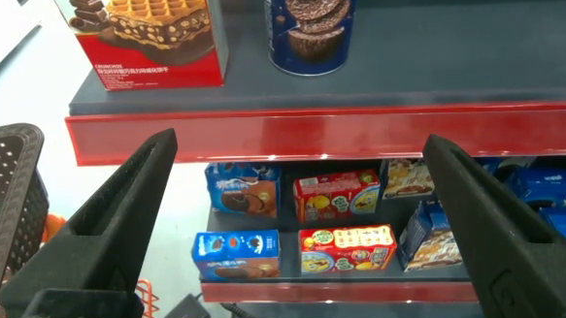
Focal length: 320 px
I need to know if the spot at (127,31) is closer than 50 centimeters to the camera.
Yep
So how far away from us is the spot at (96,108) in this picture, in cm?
It's roughly 24.7 centimeters from the lens.
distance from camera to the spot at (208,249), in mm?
It's roughly 496 millimeters from the lens.
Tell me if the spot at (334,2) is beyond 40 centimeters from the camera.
Nope
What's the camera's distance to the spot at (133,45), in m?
About 0.226 meters.
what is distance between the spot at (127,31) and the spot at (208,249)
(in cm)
Approximately 36.1 centimeters.
